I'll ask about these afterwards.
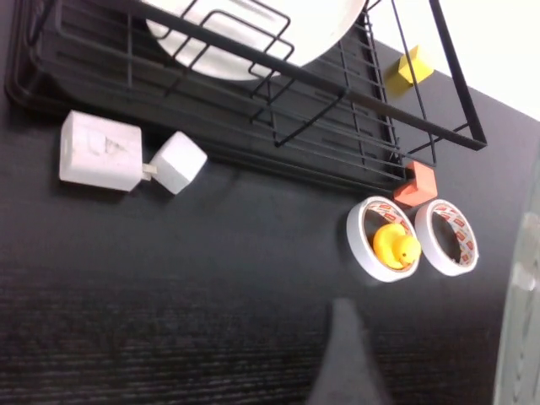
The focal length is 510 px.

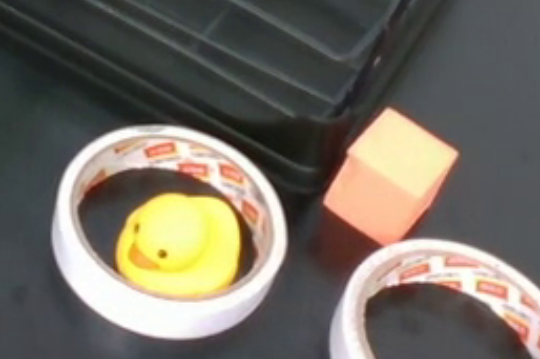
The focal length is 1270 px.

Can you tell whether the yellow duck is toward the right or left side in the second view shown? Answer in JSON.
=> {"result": "left"}
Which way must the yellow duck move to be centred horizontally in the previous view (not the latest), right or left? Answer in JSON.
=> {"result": "left"}
